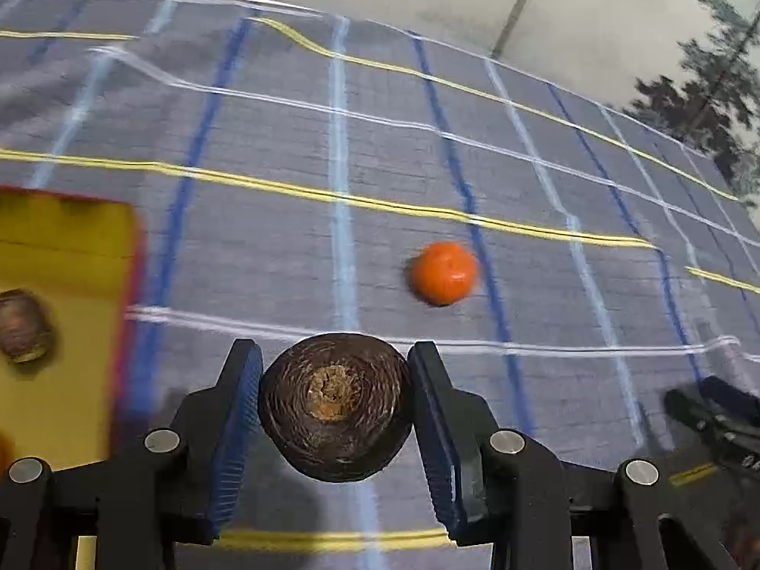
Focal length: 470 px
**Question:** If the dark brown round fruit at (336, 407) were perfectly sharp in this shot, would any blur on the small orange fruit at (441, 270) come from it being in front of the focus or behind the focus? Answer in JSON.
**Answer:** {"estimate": "behind the focus"}

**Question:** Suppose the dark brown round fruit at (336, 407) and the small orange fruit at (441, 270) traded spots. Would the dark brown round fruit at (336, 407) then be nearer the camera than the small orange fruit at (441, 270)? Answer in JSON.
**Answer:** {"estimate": "no"}

